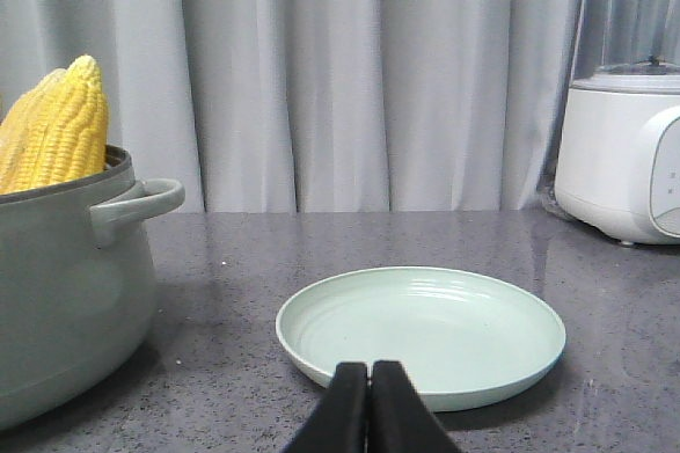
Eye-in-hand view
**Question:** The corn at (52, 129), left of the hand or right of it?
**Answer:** Confirmed: left.

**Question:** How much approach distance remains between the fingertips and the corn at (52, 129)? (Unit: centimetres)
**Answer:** About 28.1 centimetres.

